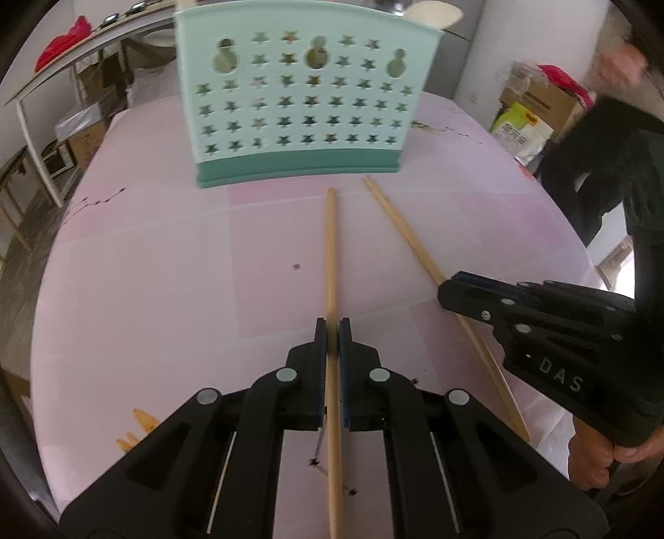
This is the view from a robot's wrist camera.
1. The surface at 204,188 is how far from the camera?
18.2 cm
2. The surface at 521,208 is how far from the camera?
24.1 cm
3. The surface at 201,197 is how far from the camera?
17.5 cm
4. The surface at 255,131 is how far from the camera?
16.1 cm
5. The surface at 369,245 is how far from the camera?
17.0 cm
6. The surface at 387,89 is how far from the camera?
15.9 cm
